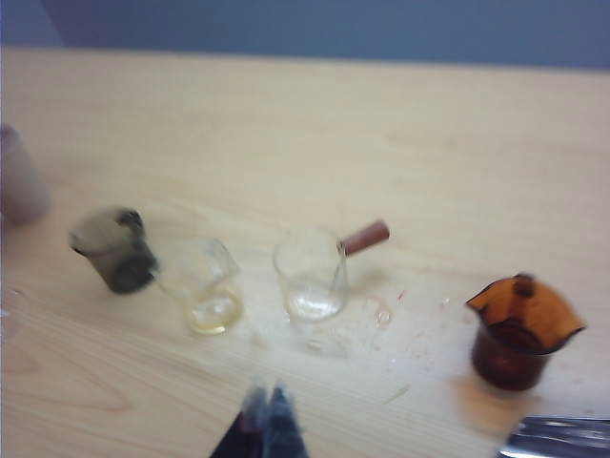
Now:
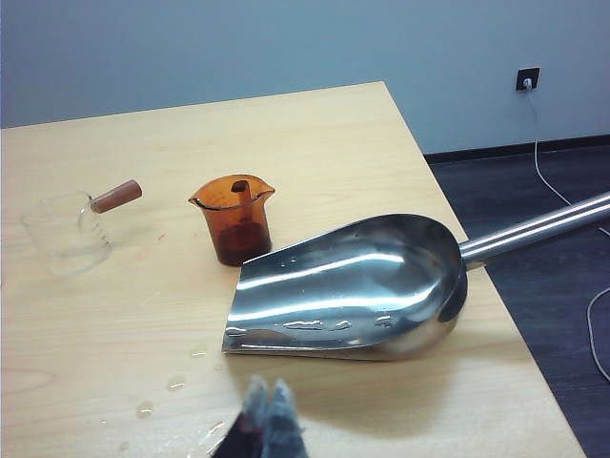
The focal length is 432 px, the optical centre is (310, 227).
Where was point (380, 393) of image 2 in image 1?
out of view
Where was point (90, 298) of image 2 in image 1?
[331, 367]
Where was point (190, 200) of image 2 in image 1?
[467, 302]
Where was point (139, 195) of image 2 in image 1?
[386, 238]
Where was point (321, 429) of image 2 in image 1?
out of view
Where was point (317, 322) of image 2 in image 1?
out of view
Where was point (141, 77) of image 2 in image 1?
out of view
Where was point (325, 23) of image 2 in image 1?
out of view
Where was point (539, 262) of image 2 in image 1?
out of view
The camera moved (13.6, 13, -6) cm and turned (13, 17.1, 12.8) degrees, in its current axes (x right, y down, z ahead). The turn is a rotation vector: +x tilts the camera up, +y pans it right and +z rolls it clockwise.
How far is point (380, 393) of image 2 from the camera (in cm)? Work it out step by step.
Match in image 1: out of view, so can't triangulate
Estimated depth ≈ 26.1 cm
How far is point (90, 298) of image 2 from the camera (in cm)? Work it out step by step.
Match in image 1: (331, 367)
Lens distortion: small
With the camera's turn undone = (331, 367) rotated by (-13, -17.1, -12.8) degrees = (243, 496)
Shift in y = 496 − 298 = 198 px
Pixels from centre = 496 − 227 = 269 px
Depth = (focal length × move down − pixels from centre × move ahead) / shift = (432 × 13 − 269 × (-6)) / 198 = (5616 − (-1614)) / 198 = 7230 / 198 = 36.5 cm
